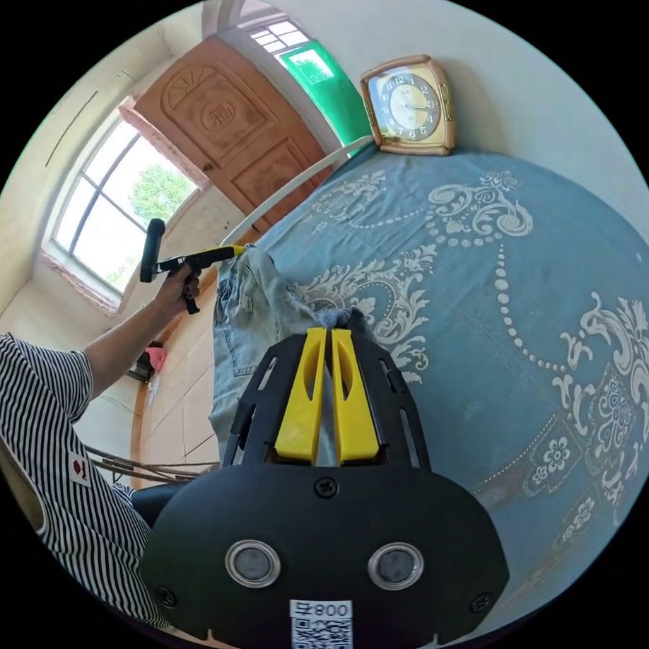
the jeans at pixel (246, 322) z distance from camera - 46 cm
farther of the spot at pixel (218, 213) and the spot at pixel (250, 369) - the spot at pixel (218, 213)
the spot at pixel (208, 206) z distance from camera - 223 cm
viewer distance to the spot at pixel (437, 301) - 28 cm
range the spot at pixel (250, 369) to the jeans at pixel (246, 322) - 13 cm
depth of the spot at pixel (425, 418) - 21 cm
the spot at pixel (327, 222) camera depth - 57 cm
